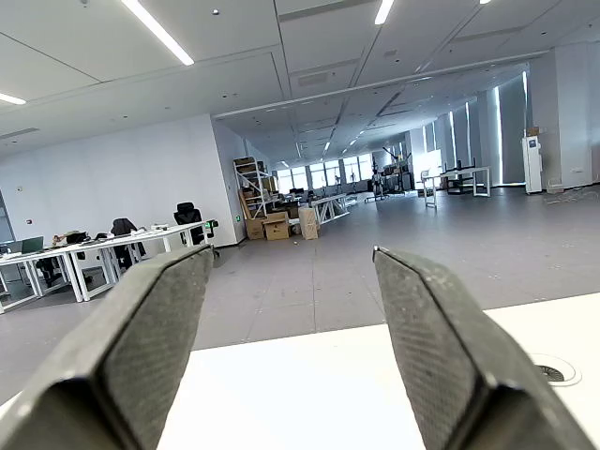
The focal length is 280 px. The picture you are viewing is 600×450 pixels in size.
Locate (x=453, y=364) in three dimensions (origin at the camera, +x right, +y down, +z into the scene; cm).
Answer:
(3.1, 2.5, 5.8)

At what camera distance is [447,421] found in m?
0.060

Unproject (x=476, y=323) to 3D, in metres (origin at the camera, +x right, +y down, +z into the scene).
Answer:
(0.036, 0.017, 0.058)

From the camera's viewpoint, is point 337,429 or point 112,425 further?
point 337,429

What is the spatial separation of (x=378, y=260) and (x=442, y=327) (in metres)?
0.037

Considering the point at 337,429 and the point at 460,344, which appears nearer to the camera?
the point at 460,344

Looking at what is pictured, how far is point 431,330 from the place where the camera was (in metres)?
0.064

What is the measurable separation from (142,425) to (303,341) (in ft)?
1.270

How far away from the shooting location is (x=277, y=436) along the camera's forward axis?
0.965 ft

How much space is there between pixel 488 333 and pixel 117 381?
0.074 metres

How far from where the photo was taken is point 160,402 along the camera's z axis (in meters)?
0.069

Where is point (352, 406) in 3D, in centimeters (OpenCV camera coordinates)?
(5.7, 18.0, 30.7)

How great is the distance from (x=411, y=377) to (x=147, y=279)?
69 mm

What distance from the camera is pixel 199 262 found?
8.9 centimetres

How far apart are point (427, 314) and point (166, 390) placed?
0.218 ft

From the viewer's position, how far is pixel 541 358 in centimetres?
30.9

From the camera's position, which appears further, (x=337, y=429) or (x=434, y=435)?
(x=337, y=429)

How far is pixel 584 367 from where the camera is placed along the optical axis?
284 mm

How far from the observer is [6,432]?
4.3 cm

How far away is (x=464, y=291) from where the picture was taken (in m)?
0.065
